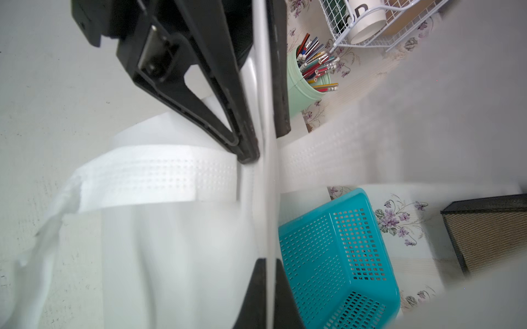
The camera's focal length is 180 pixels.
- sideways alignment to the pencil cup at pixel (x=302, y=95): right 0.07 m
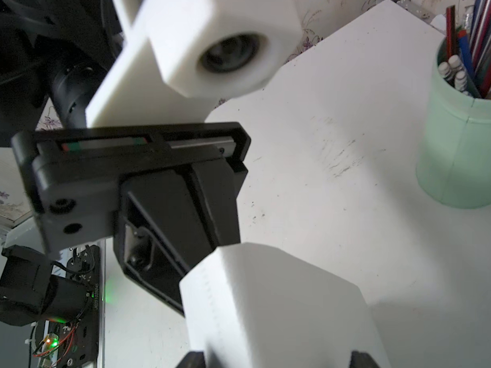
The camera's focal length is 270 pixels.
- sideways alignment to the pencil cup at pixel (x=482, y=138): right 0.18 m
